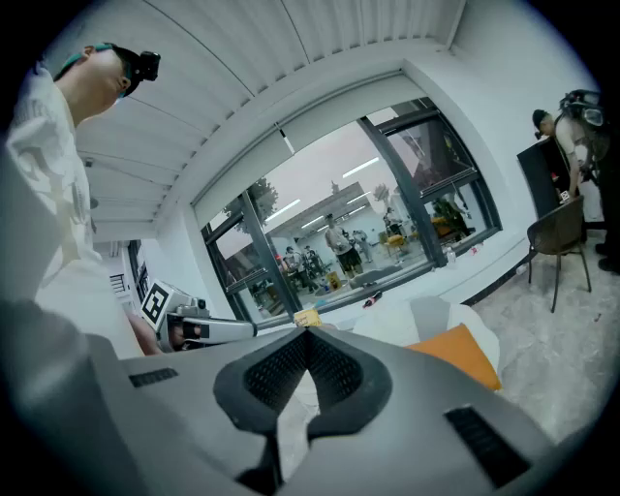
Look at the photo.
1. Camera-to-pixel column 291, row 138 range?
1.29m.
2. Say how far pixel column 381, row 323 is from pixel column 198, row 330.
I get 0.96m.
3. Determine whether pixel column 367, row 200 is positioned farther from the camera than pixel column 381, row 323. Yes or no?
yes
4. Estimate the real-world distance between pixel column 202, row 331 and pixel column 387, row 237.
I'd say 1.62m.
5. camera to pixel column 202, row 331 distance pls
0.15m.
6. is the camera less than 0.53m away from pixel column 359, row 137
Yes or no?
no
